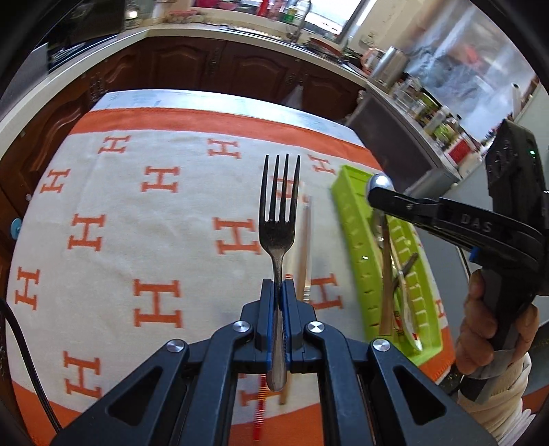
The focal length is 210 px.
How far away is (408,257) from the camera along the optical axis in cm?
28.1

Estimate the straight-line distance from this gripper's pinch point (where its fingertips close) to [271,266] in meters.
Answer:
0.092

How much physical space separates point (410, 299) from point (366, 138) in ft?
2.850

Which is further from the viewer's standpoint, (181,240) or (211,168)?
(211,168)

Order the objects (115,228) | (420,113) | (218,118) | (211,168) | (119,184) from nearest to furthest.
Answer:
(115,228) < (119,184) < (211,168) < (218,118) < (420,113)

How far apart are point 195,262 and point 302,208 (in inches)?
6.25

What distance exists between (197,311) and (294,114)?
0.465 metres

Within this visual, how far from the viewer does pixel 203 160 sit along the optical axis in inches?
10.50

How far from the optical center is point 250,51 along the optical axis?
65.1cm

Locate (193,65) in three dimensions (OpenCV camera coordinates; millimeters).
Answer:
(-347, -718, 647)

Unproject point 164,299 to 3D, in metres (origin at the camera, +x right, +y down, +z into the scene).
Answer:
(-0.099, 0.061, 0.165)

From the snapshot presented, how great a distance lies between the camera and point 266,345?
0.072 meters

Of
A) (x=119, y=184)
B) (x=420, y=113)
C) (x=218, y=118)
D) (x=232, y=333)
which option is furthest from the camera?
(x=420, y=113)

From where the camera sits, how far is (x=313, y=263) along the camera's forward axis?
9.56 inches

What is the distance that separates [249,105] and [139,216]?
350 millimetres

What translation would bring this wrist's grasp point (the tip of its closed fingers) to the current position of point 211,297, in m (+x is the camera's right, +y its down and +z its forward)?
(-0.057, 0.026, 0.053)

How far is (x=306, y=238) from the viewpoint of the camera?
25.7cm

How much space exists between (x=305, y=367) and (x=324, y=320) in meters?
0.158

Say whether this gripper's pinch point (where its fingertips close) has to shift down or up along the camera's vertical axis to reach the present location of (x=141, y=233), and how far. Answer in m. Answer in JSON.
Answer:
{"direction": "up", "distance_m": 0.034}

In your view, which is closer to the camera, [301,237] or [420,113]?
[301,237]

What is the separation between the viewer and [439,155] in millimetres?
543

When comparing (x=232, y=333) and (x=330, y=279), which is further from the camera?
(x=330, y=279)

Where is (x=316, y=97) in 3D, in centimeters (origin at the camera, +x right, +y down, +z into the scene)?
(22.1, -68.7, 90.4)

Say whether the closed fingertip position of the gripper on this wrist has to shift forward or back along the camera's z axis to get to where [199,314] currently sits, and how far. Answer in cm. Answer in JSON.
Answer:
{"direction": "forward", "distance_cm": 4.1}

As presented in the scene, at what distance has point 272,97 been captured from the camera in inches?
34.68

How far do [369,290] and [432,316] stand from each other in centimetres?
12.3

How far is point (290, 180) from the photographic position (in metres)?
0.306
